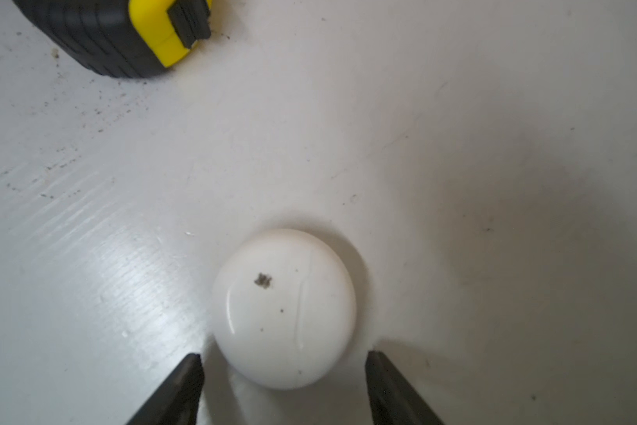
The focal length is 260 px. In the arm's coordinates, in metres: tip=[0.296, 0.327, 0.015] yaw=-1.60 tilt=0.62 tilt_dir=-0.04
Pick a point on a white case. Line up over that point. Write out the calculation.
White case: pixel (283, 309)
Going straight down, the gripper lands at: (281, 368)
Gap right in the image ≈ 0.000 m
Gap up in the image ≈ 0.020 m
Image right, in the arm's axes = (cos(yaw), sin(yaw)) = (cos(-1.60), sin(-1.60)) = (-0.029, -1.000)
Image up, in the arm's axes = (-sin(yaw), cos(yaw)) = (1.000, -0.029)
Move = gap right × image right + gap up × image up = 0.000 × (-0.029, -1.000) + 0.020 × (1.000, -0.029) = (0.020, -0.001) m
Goal = tip + move = (0.296, 0.327) + (0.020, -0.001) = (0.316, 0.326) m
Length of the move = √(0.020² + (-0.001)²) = 0.02002 m
Lined up before moving (within 0.02 m)? 0.02002 ≥ 0.02, so no
